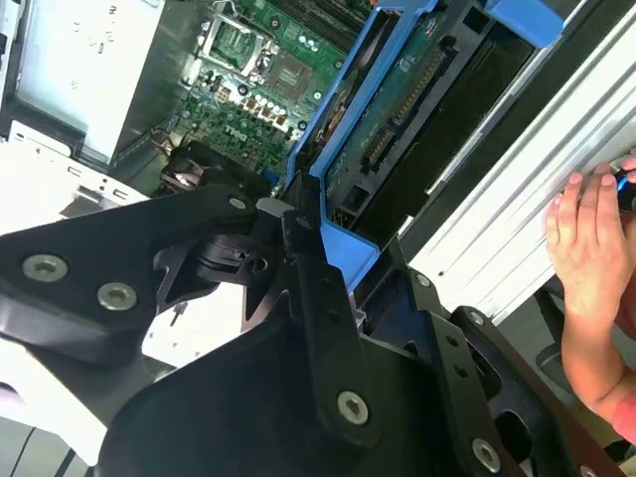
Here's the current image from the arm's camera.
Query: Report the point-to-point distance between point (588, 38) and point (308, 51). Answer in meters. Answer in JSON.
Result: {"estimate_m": 0.247}
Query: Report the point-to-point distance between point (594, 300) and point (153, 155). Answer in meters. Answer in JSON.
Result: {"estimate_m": 0.566}
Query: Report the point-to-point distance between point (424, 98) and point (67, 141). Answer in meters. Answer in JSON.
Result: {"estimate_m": 0.294}
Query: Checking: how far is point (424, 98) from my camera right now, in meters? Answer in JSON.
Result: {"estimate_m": 0.115}
